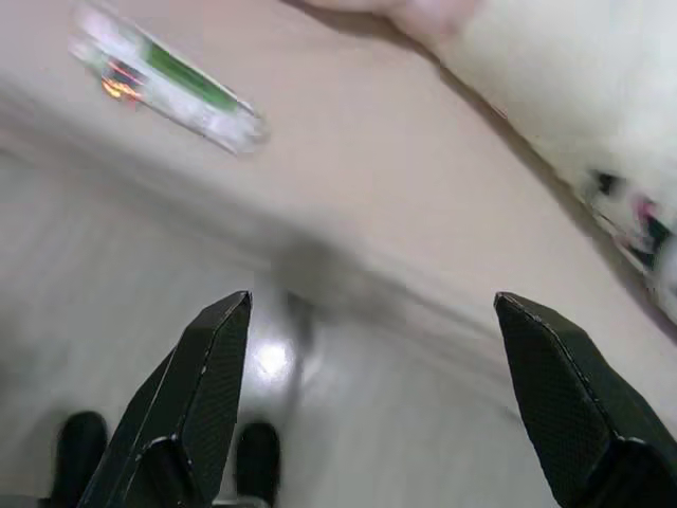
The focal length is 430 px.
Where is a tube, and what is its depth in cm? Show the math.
Position in the image: (168, 79)
Edge pixels: (76, 27), (249, 148)
Apparent span = √((249 - 76)² + (148 - 27)²) = 211 px
Actual span ≈ 12.6 cm
Depth = focal length × actual span / apparent span = 430 × 12.6 / 211 = 25.7 cm
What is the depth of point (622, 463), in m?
0.07
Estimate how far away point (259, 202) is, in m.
0.27
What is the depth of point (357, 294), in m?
0.28
